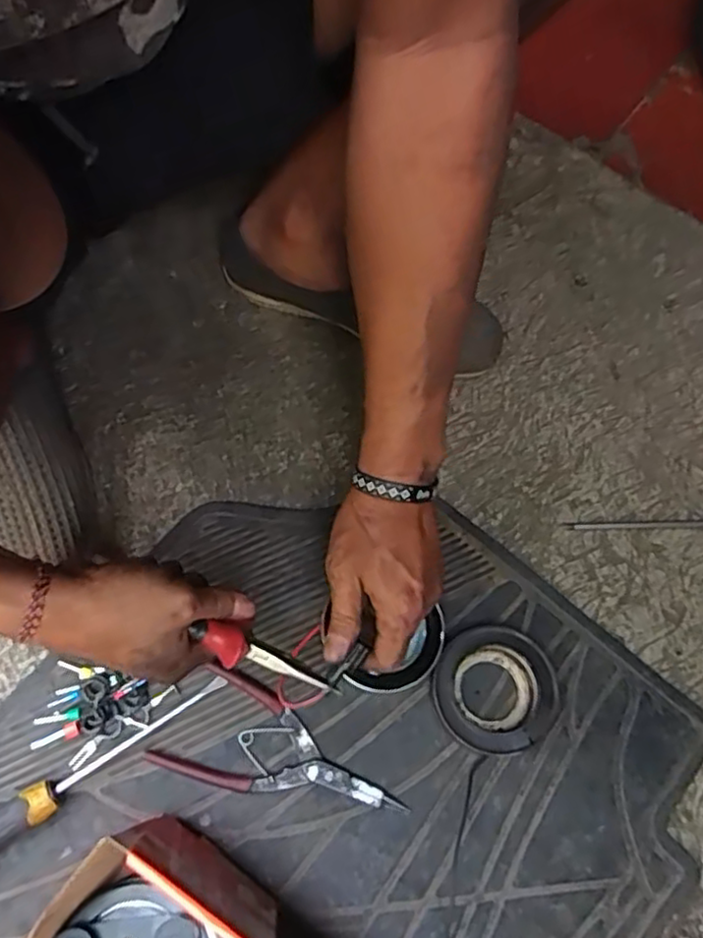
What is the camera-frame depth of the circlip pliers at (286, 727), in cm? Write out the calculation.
Edge pixels: (145, 753), (407, 809)
True span across the line of sight ≈ 19.9 cm
Span in the image = √((407 − 145)² + (809 − 753)²) = 268 px
Focal length ≈ 670 px
Depth = focal length × true span ÷ span in the image = 670 × 19.9 ÷ 268 = 49.7 cm
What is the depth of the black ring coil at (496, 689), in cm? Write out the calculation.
Edge pixels: (496, 624), (496, 755)
True span across the line of sight ≈ 10.1 cm
Span in the image = 755 − 624 = 131 px
Depth = focal length × true span ÷ span in the image = 670 × 10.1 ÷ 131 = 51.7 cm
